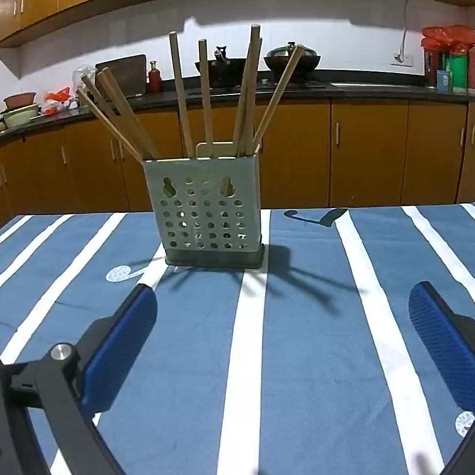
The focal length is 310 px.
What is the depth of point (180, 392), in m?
0.209
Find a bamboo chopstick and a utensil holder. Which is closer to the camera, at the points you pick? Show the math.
Bamboo chopstick: pixel (286, 73), depth: about 25.7 cm
Utensil holder: pixel (206, 202), depth: about 34.5 cm
Depths: 25.7 < 34.5
Closer: bamboo chopstick
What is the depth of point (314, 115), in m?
1.473
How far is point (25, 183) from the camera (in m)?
1.462
